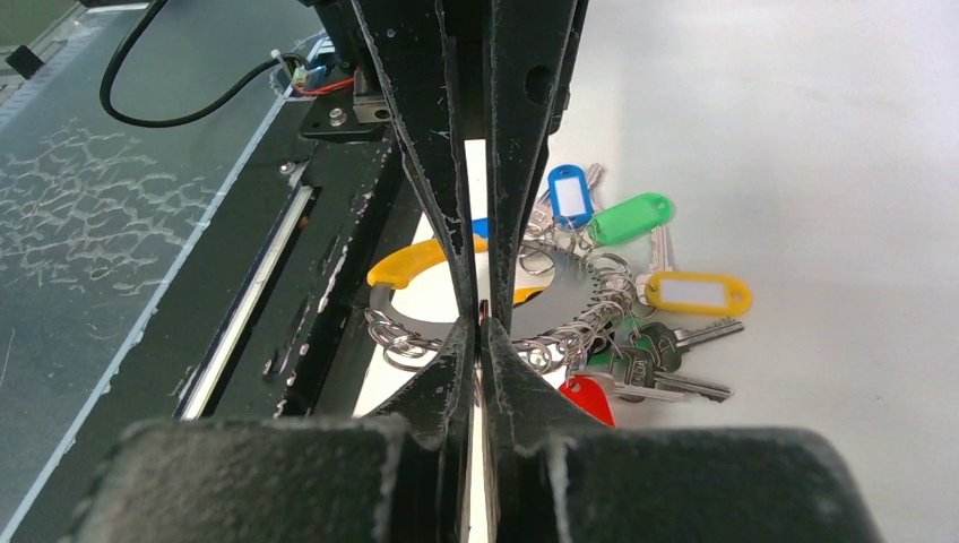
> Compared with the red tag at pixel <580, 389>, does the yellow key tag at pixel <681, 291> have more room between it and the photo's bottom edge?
yes
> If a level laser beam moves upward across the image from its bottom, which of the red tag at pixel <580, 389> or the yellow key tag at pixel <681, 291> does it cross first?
the red tag
